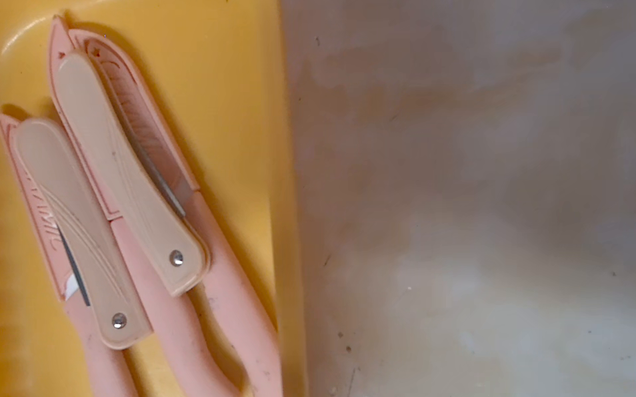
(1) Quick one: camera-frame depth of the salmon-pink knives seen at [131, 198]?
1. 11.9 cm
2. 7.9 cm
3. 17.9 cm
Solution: 3
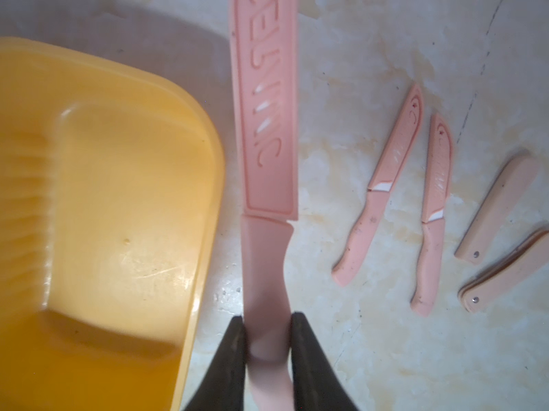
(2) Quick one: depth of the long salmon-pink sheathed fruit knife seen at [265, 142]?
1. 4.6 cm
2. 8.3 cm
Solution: 2
